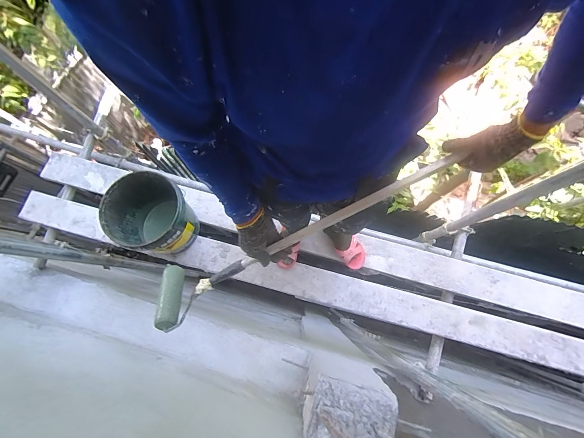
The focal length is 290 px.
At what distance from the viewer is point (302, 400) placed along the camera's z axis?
3.952 ft

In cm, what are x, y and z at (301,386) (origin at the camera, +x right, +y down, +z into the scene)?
(4.0, 72.4, 126.2)

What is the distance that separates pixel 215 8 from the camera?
177 mm

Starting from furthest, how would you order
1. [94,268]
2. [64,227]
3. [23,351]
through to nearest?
[94,268] → [64,227] → [23,351]

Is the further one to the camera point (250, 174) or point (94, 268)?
point (94, 268)

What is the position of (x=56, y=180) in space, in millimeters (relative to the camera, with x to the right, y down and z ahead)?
(-1248, -205, 1546)

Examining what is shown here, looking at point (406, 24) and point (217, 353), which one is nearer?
point (406, 24)

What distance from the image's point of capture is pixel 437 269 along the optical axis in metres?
1.359

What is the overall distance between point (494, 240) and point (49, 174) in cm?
299.8

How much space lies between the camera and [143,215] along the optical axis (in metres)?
1.359

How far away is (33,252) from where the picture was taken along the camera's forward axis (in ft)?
3.906

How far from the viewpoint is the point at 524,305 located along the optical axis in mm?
1338

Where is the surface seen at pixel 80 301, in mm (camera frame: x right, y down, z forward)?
(-1012, 393, 1393)

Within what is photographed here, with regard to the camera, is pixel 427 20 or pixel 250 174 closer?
pixel 427 20

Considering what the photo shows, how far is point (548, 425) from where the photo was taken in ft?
4.536

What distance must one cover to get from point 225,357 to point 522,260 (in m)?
2.226

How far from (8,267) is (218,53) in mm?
1836

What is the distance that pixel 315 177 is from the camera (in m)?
0.467

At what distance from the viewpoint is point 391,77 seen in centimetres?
25.6

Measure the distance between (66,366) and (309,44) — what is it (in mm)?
1299

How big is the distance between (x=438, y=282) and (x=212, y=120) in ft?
4.343

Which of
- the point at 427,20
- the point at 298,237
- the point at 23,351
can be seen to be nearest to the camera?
the point at 427,20

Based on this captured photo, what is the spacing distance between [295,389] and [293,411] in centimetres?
8.3
